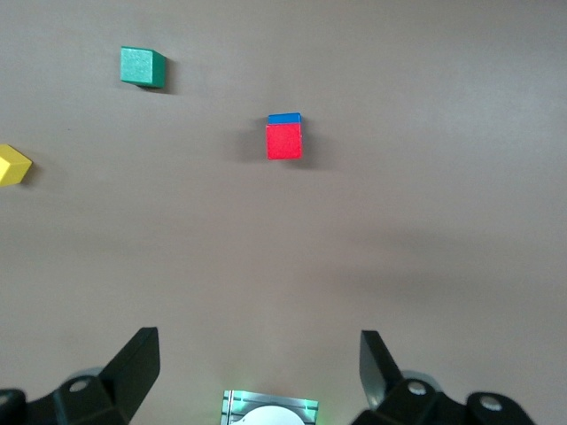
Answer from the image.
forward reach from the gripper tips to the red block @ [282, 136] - 13.8 inches
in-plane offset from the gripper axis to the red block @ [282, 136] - right by 0.3 inches; up by 5.2 inches
